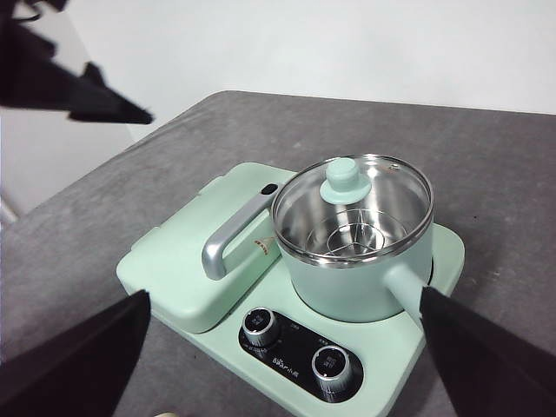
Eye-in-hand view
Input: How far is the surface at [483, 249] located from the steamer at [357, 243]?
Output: 186 mm
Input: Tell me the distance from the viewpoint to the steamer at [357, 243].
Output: 397 mm
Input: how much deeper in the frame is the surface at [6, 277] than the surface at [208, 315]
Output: 254 mm
